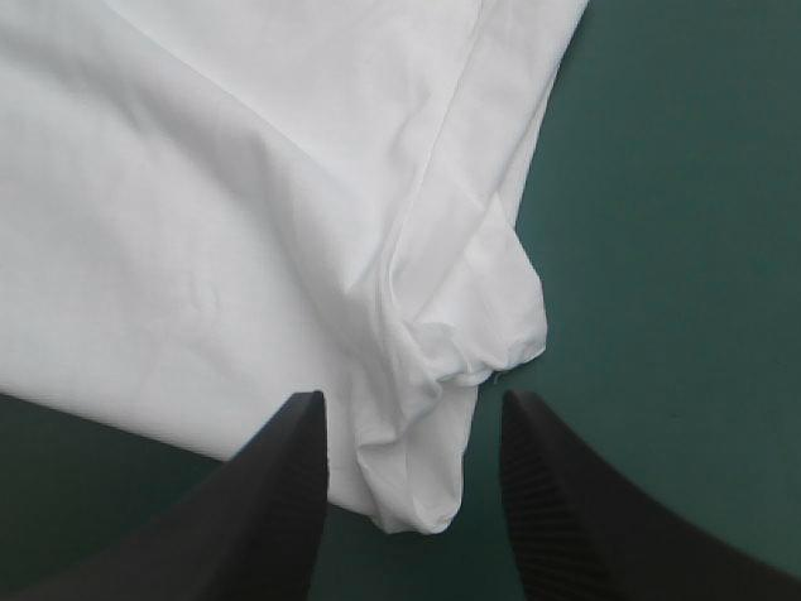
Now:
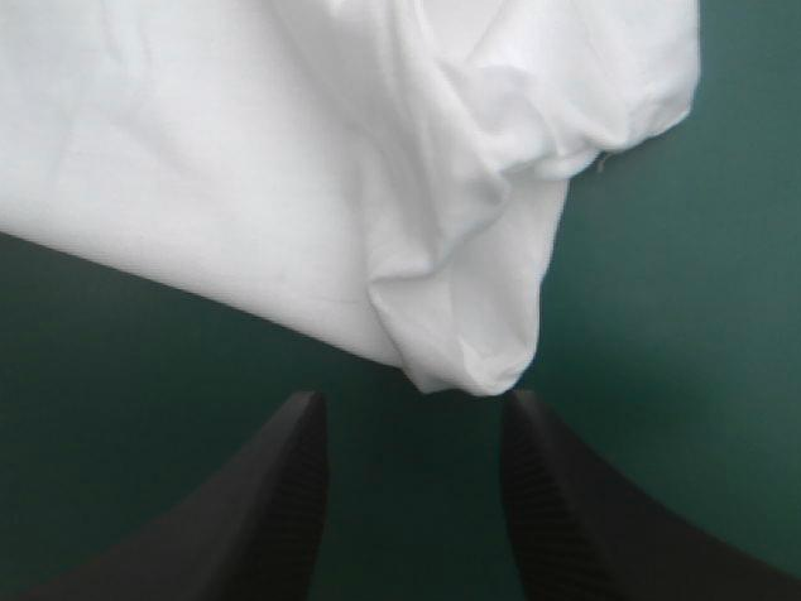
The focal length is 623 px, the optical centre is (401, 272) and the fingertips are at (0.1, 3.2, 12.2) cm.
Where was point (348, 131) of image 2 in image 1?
[344, 356]
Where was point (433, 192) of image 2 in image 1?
[398, 392]
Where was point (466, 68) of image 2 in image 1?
[416, 323]
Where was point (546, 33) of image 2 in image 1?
[460, 304]
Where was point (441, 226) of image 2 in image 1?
[402, 411]
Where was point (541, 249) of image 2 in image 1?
[462, 431]
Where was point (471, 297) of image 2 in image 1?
[419, 465]
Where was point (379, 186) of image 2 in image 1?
[363, 388]
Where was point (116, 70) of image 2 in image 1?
[194, 314]
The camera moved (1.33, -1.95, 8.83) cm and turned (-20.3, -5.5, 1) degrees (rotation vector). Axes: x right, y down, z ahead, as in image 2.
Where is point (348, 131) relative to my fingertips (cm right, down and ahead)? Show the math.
In image 1: (344, 356)
Lens distortion: small
With the camera's turn undone = (344, 356) rotated by (20.3, 5.5, -1) degrees = (404, 133)
Disparity in x = 404 - 348 = 56 px
Pixels from centre = 404 - 401 = 3 px
Depth = (focal length * move right - pixels from centre * move ahead) / disparity = (623 * 1.33 - 3 * 8.83) / 56 = (828.59 - 26.49) / 56 = 802.1 / 56 = 14.3 cm
Right of the camera = (x - centre x) * depth / focal length = (348 - 401) * 14.3 / 623 = -1.2 cm
Down from the camera = (y - centre y) * depth / focal length = (131 - 272) * 14.3 / 623 = -3.2 cm
Offset = (right, down, depth) - fingertips = (-1.2, -3.2, 14.3) - (0.1, 3.2, 12.2) = (-1.3, -6.4, 2.1) cm
Is that point where the fingertips would close? no
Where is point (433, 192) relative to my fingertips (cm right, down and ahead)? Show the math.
In image 1: (398, 392)
Lens distortion: small
With the camera's turn undone = (398, 392) rotated by (20.3, 5.5, -1) degrees = (459, 168)
Disparity in x = 459 - 433 = 26 px
Pixels from centre = 459 - 401 = 58 px
Depth = (focal length * move right - pixels from centre * move ahead) / disparity = (623 * 1.33 - 58 * 8.83) / 26 = (828.59 - 512.14) / 26 = 316.45 / 26 = 12.2 cm
Right of the camera = (x - centre x) * depth / focal length = (433 - 401) * 12.2 / 623 = 0.6 cm
Down from the camera = (y - centre y) * depth / focal length = (192 - 272) * 12.2 / 623 = -1.6 cm
Offset = (right, down, depth) - fingertips = (0.6, -1.6, 12.2) - (0.1, 3.2, 12.2) = (0.5, -4.8, 0.0) cm
Is that point where the fingertips would close? no
